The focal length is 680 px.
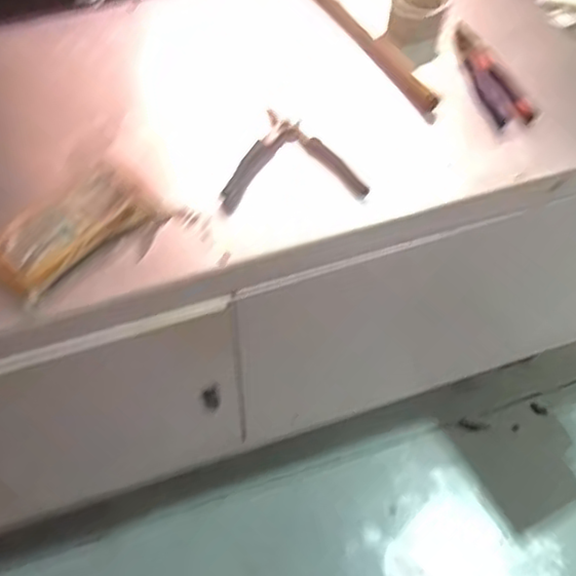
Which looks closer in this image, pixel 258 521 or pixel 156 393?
pixel 156 393

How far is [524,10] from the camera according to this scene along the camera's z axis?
103.6 centimetres

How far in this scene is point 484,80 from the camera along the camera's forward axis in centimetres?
93.2

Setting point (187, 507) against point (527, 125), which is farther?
point (187, 507)

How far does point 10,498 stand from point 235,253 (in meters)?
0.63

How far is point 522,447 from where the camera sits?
1.54m

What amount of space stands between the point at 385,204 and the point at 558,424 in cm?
96.4

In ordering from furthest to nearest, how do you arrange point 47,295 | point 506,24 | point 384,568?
point 384,568, point 506,24, point 47,295

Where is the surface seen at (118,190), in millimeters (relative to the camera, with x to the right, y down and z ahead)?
(-205, -117, 816)

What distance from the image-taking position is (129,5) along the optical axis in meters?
1.01

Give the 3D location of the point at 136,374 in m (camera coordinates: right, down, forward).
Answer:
(-0.231, 0.131, 1.015)

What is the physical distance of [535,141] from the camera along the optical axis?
919 mm

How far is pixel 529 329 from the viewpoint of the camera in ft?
4.25

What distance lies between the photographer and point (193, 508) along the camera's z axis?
1466 mm

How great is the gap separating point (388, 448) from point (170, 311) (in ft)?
2.72

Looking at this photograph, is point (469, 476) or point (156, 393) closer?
point (156, 393)

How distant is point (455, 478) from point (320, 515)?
31.0cm

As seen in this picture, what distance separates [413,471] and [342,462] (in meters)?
0.16

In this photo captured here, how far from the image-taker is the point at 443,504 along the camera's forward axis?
58.27 inches

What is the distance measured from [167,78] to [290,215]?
273 millimetres

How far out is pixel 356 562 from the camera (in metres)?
1.42

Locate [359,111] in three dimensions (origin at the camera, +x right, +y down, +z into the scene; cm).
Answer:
(9.6, -23.8, 93.1)

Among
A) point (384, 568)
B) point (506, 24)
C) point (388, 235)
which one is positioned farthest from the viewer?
point (384, 568)
